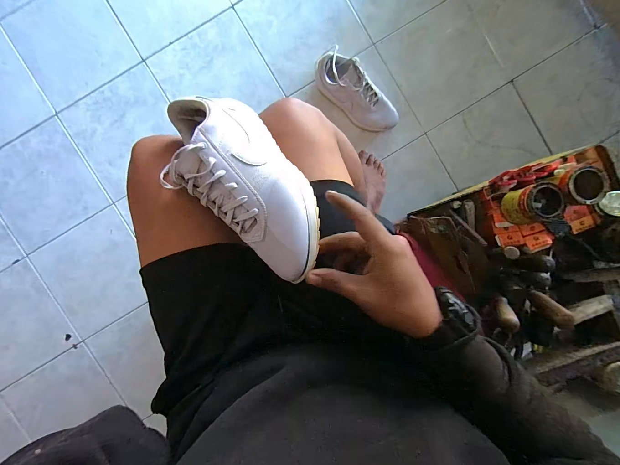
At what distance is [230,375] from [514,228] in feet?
1.587

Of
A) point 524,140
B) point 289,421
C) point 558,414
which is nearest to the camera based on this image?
point 289,421

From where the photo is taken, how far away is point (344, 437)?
0.720ft

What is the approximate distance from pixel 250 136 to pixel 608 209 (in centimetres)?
58.0

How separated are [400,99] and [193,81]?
24.12 inches

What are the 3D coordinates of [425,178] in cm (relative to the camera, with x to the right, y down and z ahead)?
(33.8, -15.8, 78.8)

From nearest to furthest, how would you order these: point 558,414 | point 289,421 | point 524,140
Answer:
point 289,421 < point 558,414 < point 524,140

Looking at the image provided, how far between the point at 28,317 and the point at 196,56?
925mm

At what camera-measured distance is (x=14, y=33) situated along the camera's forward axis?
791mm

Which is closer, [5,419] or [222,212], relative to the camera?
[222,212]

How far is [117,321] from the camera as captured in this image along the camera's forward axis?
80.8 centimetres

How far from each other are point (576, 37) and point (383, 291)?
3.627ft

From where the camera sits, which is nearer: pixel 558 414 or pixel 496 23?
pixel 558 414

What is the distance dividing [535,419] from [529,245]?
0.282 meters

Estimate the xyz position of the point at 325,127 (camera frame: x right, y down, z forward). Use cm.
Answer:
(2.2, -15.2, 39.1)

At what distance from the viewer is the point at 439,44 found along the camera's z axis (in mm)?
804

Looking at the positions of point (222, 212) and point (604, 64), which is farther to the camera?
point (604, 64)

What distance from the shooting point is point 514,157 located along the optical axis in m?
0.751

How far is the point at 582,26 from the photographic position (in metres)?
0.798

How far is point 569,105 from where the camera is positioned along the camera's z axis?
80.2 cm

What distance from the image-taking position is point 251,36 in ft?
2.594

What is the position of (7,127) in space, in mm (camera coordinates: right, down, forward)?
(-905, -314, 804)

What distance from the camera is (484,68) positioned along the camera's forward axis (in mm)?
814
